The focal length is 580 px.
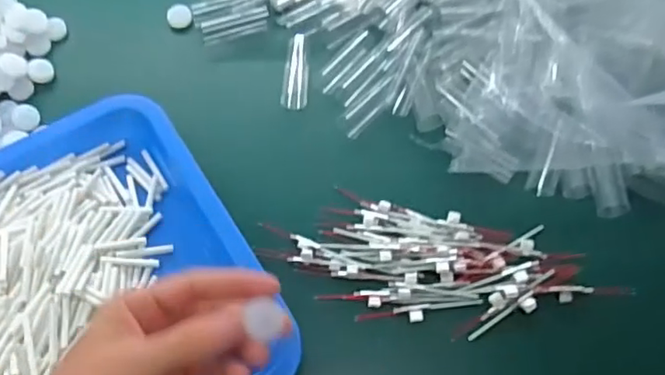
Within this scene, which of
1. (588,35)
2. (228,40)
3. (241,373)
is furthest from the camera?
(228,40)

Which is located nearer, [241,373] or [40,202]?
[241,373]

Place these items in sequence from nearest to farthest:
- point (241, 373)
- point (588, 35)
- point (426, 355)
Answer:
point (241, 373), point (426, 355), point (588, 35)

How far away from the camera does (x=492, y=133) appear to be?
1.418 feet

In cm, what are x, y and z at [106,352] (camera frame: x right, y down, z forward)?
(-10.4, 7.6, 25.5)

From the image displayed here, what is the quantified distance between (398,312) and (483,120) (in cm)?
14.8

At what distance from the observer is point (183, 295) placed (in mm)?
292

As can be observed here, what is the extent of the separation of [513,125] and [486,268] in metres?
0.103

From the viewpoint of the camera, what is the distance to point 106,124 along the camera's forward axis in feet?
1.466

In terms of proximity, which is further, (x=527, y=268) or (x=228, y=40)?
(x=228, y=40)

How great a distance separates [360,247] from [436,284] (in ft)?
0.191

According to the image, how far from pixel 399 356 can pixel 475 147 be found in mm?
157

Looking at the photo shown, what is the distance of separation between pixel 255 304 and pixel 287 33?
0.290m

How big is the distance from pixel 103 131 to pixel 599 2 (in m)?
0.384

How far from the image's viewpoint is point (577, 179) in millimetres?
441

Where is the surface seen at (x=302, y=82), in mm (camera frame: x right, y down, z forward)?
(-26, -83, 487)

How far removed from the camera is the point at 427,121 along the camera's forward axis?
0.474 m

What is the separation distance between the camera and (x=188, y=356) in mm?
270

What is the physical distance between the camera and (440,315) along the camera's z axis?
0.396m

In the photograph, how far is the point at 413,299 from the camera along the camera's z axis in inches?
15.68

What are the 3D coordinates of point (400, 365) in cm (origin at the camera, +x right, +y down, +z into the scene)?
(4.6, 12.1, 39.2)

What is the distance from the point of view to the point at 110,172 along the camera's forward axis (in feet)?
1.434
